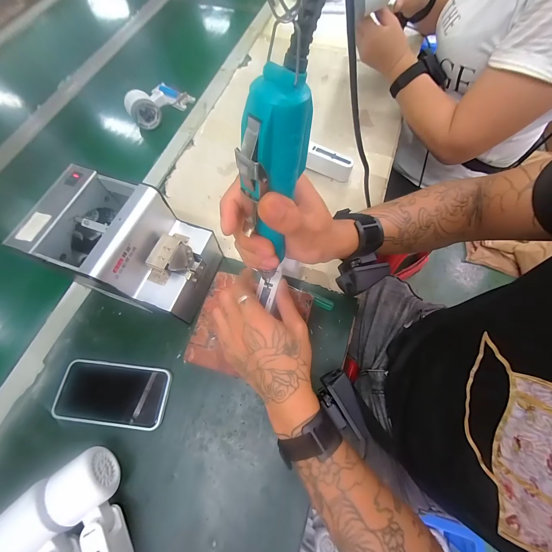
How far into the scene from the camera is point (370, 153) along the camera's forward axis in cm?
49.7

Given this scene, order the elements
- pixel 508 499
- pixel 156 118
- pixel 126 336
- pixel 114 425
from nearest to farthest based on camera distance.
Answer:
pixel 508 499 → pixel 114 425 → pixel 126 336 → pixel 156 118

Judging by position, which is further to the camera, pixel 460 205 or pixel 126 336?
pixel 126 336

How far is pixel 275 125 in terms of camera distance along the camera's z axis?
13.7 cm

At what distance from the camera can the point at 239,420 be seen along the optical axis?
0.332 m

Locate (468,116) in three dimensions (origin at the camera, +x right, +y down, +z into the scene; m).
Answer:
(0.321, -0.265, 0.420)

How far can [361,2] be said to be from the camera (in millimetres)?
423

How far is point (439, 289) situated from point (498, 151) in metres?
0.760

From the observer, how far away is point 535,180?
25.6 cm

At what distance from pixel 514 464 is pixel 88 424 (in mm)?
453

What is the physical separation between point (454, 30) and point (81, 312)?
0.779 meters

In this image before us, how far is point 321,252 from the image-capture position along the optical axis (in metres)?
0.236

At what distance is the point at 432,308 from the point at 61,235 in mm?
617

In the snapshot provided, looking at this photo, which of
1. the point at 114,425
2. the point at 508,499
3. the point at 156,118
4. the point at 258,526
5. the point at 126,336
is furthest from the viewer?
the point at 156,118

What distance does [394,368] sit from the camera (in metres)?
0.422

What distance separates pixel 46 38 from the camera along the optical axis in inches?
35.47

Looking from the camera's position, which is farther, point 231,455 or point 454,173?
point 454,173

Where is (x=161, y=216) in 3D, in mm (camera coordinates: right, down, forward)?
(-161, -84, 355)

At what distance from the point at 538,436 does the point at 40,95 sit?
1655 mm

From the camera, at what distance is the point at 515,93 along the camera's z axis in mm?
372

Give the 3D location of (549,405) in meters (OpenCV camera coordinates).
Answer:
(0.213, 0.101, 0.196)

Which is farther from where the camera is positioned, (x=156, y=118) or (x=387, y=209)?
(x=156, y=118)

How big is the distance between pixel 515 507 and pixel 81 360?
1.642ft
